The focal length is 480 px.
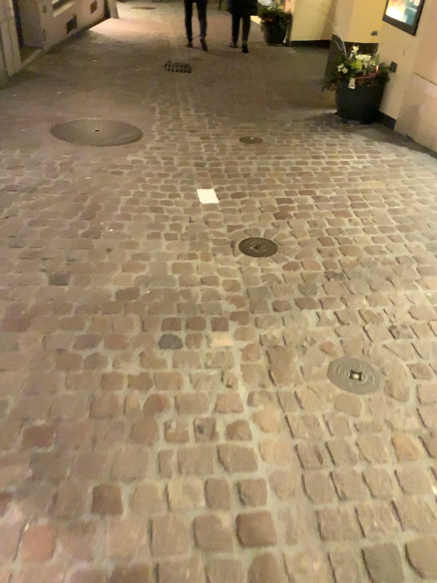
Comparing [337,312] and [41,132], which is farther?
[41,132]

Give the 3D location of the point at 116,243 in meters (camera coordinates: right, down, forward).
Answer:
(-0.51, -0.21, 2.43)

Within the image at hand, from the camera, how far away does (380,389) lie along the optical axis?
170cm

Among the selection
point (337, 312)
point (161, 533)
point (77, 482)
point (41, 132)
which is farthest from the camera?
point (41, 132)

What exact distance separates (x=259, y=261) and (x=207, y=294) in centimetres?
39

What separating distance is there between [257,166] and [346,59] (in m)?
1.79

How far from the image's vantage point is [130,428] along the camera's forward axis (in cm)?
150

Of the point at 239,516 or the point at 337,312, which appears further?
the point at 337,312

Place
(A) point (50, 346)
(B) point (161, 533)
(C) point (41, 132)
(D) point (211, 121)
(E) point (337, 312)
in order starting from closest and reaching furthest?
1. (B) point (161, 533)
2. (A) point (50, 346)
3. (E) point (337, 312)
4. (C) point (41, 132)
5. (D) point (211, 121)

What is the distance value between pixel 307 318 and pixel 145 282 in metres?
0.73

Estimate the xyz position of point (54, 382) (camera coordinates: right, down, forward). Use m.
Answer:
(-0.55, 0.33, 1.63)

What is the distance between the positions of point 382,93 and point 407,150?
0.86 m

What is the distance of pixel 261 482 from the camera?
1367 millimetres

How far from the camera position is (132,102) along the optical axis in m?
4.78

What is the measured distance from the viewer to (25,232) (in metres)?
2.46

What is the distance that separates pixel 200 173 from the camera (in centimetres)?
332

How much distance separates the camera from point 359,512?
1.31 meters

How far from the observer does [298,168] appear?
3473mm

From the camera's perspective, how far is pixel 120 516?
4.12ft

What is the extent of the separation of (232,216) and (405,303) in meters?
1.10

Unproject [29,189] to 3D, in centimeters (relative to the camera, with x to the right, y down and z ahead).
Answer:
(-113, -58, 289)

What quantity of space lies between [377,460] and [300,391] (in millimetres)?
338
